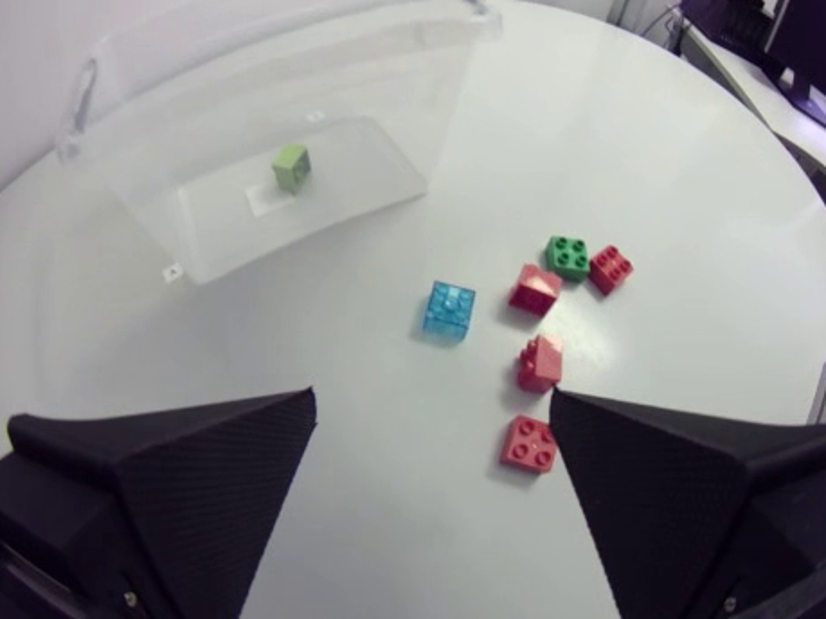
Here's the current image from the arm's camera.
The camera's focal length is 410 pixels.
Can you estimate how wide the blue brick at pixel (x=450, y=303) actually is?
approx. 32 millimetres
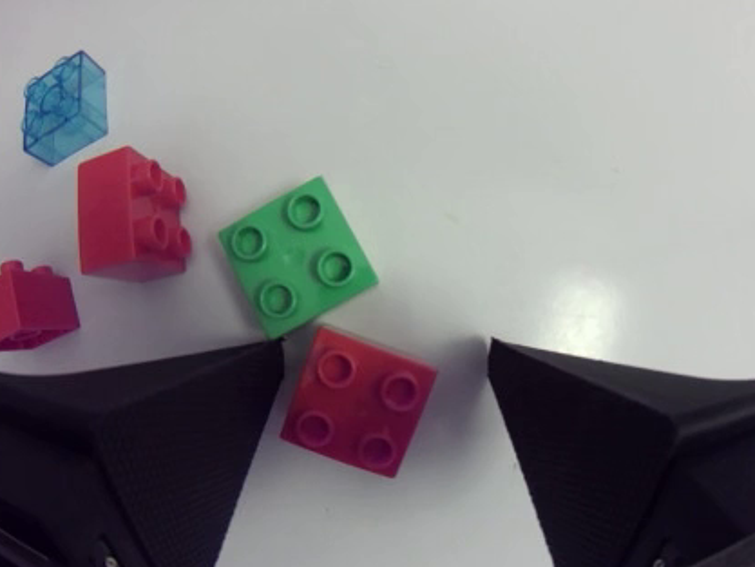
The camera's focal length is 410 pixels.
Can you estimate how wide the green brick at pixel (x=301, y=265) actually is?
approx. 31 millimetres
